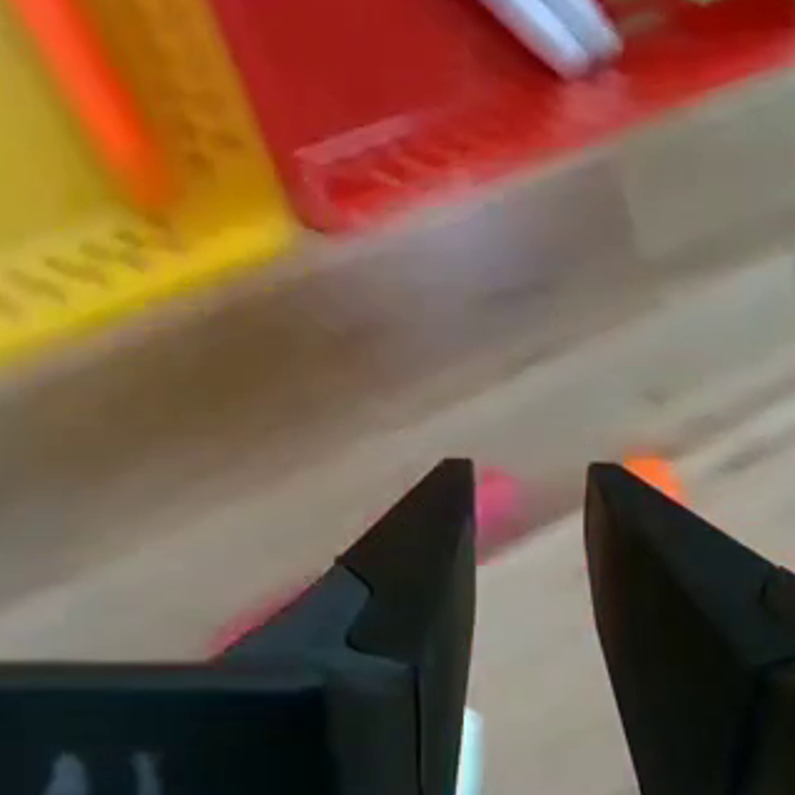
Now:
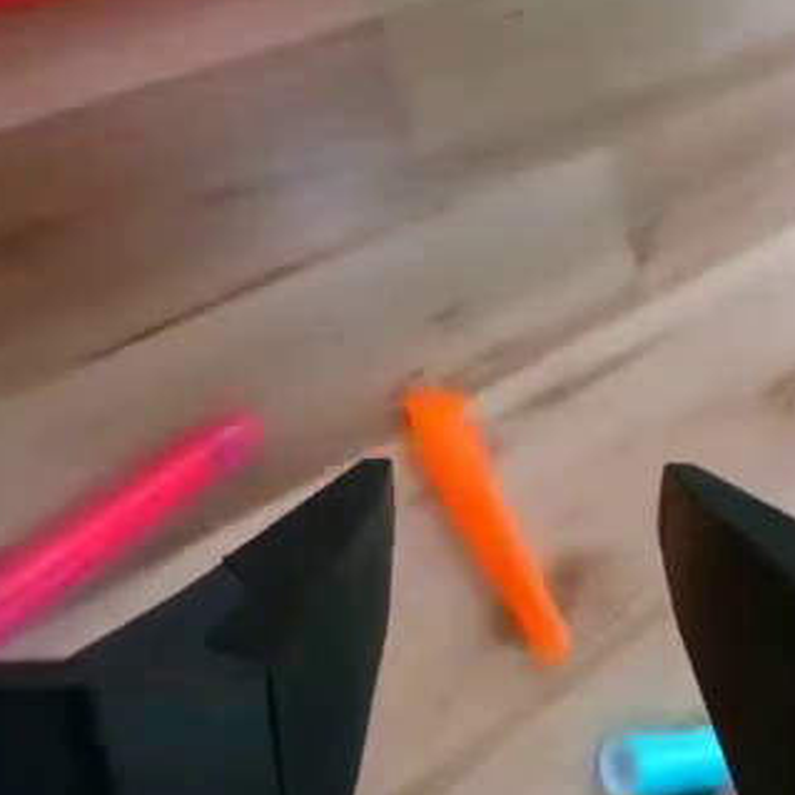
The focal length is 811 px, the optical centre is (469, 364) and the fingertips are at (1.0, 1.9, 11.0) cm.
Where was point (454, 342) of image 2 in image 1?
[666, 413]
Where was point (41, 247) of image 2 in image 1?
[358, 347]
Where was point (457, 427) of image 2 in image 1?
[666, 484]
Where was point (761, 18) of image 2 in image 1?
out of view
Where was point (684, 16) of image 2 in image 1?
out of view
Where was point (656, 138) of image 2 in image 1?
out of view
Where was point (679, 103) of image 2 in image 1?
out of view
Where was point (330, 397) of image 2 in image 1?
[568, 458]
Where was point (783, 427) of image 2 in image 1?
out of view
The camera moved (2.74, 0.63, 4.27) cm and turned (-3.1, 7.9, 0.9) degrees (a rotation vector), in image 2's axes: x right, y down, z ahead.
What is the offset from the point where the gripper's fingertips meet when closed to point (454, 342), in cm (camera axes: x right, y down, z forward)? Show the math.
In image 1: (666, 413)
Lens distortion: small
With the camera's turn undone = (666, 413) rotated by (3.1, -7.9, -0.9) degrees = (551, 366)
Disparity in x = 551 − 454 = 97 px
Pixels from centre = 551 − 469 = 82 px
Depth = (focal length × move right − pixels from centre × move ahead) / disparity = (811 × 2.74 − 82 × 4.27) / 97 = (2222.14 − 350.14) / 97 = 1872 / 97 = 19.3 cm
Right of the camera = (x − centre x) × depth / focal length = (454 − 469) × 19.3 / 811 = -0.4 cm
Down from the camera = (y − centre y) × depth / focal length = (342 − 364) × 19.3 / 811 = -0.5 cm
Offset = (right, down, depth) − fingertips = (-0.4, -0.5, 19.3) − (1.0, 1.9, 11.0) = (-1.4, -2.4, 8.3) cm
Between the fingers? no
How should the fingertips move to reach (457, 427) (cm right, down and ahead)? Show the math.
In image 1: (666, 484)
Lens distortion: small
With the camera's turn undone = (666, 484) rotated by (3.1, -7.9, -0.9) degrees = (551, 435)
Disparity in x = 551 − 457 = 94 px
Pixels from centre = 551 − 469 = 82 px
Depth = (focal length × move right − pixels from centre × move ahead) / disparity = (811 × 2.74 − 82 × 4.27) / 94 = (2222.14 − 350.14) / 94 = 1872 / 94 = 19.9 cm
Right of the camera = (x − centre x) × depth / focal length = (457 − 469) × 19.9 / 811 = -0.3 cm
Down from the camera = (y − centre y) × depth / focal length = (427 − 364) × 19.9 / 811 = 1.5 cm
Offset = (right, down, depth) − fingertips = (-0.3, 1.5, 19.9) − (1.0, 1.9, 11.0) = (-1.3, -0.4, 8.9) cm
Between the fingers? no
